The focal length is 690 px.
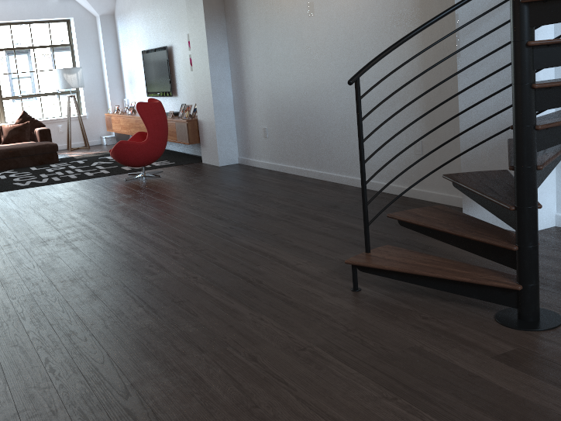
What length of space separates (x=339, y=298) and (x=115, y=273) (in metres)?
1.68

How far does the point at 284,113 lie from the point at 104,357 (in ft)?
17.1

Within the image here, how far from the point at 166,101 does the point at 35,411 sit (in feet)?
30.2

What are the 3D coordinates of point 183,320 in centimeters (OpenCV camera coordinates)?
(-52, 59, 369)

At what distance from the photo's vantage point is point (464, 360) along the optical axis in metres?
2.98

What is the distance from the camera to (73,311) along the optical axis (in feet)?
13.0

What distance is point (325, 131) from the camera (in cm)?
738

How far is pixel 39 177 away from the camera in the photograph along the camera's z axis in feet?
32.0

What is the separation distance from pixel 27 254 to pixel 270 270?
2158mm

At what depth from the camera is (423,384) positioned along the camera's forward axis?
2.79 m

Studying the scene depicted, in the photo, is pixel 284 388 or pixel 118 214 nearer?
pixel 284 388

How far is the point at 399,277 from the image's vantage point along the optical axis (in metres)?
3.74

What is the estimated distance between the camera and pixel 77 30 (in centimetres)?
1338

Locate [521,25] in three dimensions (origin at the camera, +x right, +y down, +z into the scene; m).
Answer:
(1.05, -0.81, 3.03)

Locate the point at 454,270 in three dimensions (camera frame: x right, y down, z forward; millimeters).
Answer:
(892, 305, 3589)

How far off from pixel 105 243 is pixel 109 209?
1471 mm

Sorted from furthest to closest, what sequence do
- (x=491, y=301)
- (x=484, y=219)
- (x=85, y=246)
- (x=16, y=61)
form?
(x=16, y=61) → (x=85, y=246) → (x=484, y=219) → (x=491, y=301)

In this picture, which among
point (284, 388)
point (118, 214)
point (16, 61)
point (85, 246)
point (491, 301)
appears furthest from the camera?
point (16, 61)

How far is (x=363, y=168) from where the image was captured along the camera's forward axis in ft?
12.8

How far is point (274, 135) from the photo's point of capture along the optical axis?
8.39m

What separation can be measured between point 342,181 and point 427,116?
1.52m

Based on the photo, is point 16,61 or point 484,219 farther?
point 16,61

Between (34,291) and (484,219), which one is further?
(484,219)
